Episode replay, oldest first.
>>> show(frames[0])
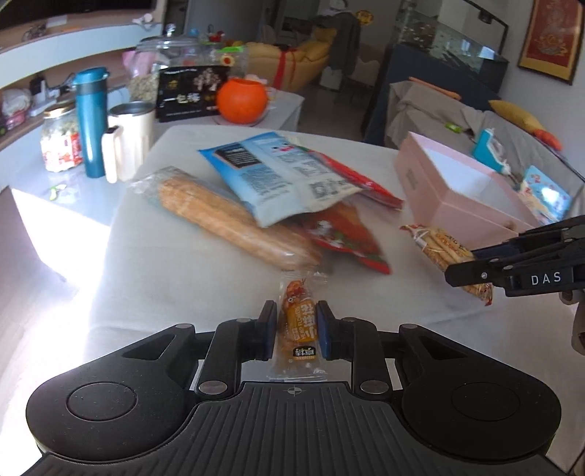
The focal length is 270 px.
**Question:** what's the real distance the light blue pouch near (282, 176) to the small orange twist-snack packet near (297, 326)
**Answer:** Roughly 0.125 meters.

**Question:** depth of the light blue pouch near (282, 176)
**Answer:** Roughly 0.213 meters.

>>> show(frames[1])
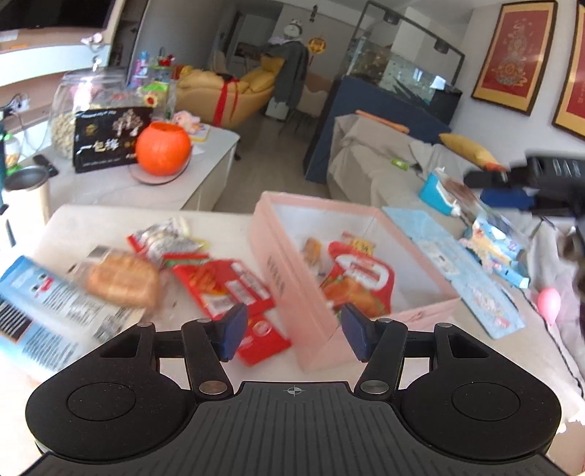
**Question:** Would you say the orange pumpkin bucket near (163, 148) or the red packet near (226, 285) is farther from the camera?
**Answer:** The orange pumpkin bucket.

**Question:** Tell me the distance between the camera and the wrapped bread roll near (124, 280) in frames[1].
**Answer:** Roughly 0.191 meters.

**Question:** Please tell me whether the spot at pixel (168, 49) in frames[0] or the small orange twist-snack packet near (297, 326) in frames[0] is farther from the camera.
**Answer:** The spot at pixel (168, 49) in frames[0].

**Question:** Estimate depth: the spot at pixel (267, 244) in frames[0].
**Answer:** Roughly 0.185 meters.

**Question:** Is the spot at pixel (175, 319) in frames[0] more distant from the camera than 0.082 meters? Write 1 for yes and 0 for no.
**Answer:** 1

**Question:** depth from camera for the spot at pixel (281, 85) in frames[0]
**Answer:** Roughly 1.768 meters.

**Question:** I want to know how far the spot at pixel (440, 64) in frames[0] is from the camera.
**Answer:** Roughly 1.502 meters.

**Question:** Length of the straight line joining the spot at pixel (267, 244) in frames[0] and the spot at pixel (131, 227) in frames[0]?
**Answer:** Roughly 0.127 meters.

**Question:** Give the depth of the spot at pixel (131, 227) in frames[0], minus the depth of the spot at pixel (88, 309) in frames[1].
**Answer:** 0.065 meters.

